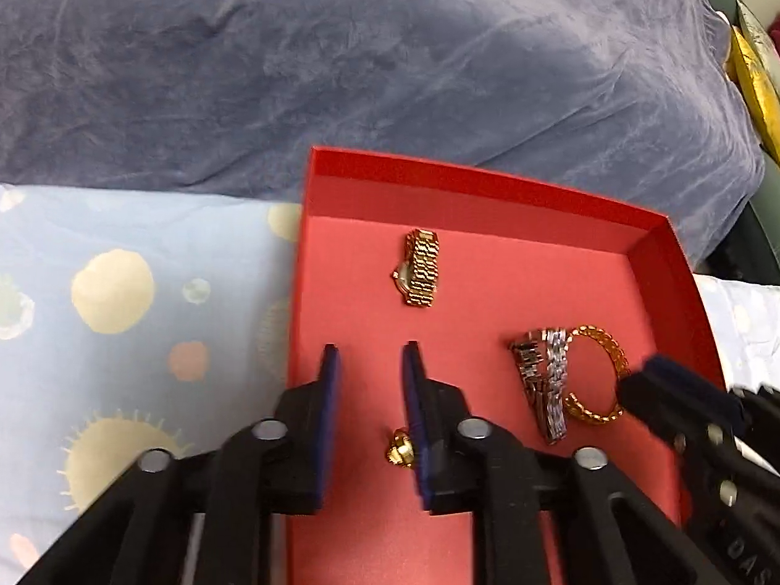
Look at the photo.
Q1. Do you know how wide the gold watch at 421,269 is?
A1. 2.0 centimetres

Q2. What's the length of the vector from the silver watch at 545,382 to the gold watch at 421,269?
A2. 8.3 centimetres

Q3. whats closer to the camera the blue-covered sofa at 369,31 or the gold watch at 421,269
A3. the gold watch

Q4. What's the camera's distance to the light blue patterned cloth at 60,318?
A4. 14.0 centimetres

Q5. I'm trying to figure out if the silver watch at 545,382 or the red tray at 487,194 is closer to the camera. Which?
A5. the silver watch

